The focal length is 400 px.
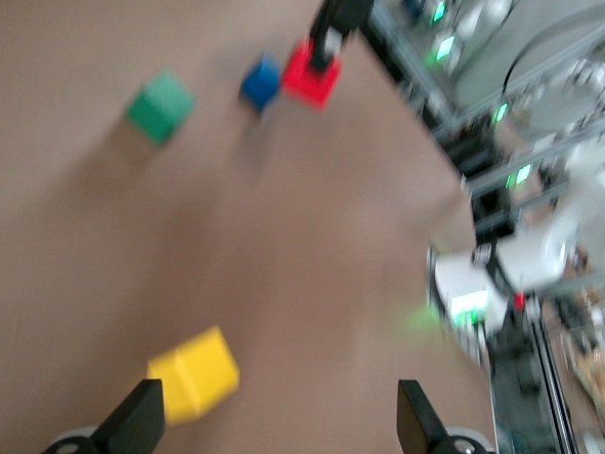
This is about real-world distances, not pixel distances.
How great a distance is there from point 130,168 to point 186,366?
22.4cm

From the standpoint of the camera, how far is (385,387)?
23.39 inches

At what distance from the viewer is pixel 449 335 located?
0.85 meters

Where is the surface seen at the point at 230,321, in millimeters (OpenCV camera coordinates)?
(-80, 105, 439)

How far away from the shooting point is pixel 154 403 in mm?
140

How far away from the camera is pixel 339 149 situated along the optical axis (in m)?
0.84

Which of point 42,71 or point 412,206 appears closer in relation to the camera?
point 42,71

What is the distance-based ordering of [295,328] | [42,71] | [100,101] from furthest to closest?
[295,328]
[100,101]
[42,71]

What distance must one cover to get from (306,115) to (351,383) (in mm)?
510

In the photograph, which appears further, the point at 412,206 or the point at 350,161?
the point at 412,206

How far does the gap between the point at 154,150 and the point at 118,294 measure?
18.5cm

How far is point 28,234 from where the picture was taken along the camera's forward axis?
1.074 feet

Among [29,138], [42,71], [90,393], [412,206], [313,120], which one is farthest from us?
[412,206]

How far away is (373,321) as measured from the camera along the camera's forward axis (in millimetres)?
650

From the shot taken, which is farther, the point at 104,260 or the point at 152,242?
the point at 152,242

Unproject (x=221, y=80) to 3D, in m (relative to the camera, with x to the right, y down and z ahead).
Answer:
(-0.127, -0.230, 0.630)

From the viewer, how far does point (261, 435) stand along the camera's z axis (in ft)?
1.32

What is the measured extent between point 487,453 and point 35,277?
0.34 metres

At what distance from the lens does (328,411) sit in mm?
486

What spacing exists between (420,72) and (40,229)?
5.887 ft

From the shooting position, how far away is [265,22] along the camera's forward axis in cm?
84.2

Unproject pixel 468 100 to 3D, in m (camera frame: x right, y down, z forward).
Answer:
(0.839, -0.637, 2.003)

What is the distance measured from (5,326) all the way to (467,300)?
2.584 ft
